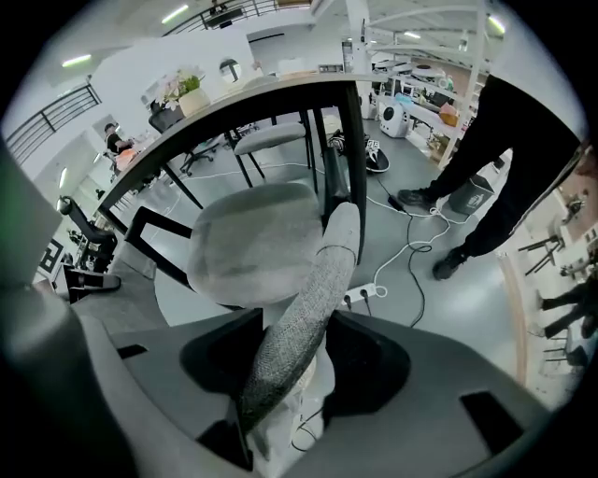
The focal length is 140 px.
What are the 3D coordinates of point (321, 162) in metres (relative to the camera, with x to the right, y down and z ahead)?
(0.248, -0.734, 1.198)

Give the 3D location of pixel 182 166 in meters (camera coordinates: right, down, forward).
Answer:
(-1.908, -1.279, 1.849)

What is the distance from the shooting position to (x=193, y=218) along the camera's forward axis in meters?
1.157

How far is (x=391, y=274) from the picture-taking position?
2.125 ft

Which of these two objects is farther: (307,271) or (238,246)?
(238,246)

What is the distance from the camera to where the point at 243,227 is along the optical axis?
380mm

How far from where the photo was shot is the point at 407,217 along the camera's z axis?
77.8 centimetres

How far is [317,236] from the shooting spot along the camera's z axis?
0.335m

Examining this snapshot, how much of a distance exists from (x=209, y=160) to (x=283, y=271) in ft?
7.444

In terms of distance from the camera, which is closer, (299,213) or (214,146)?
(299,213)

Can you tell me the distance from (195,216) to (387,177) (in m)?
1.732

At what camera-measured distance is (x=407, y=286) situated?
60.4cm

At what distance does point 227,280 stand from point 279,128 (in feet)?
2.930

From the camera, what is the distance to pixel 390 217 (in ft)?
2.627

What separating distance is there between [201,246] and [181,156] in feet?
11.398

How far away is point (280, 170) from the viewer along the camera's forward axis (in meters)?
1.241

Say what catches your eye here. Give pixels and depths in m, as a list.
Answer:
- power strip (364, 294): 0.623 m

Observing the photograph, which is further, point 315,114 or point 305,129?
point 305,129
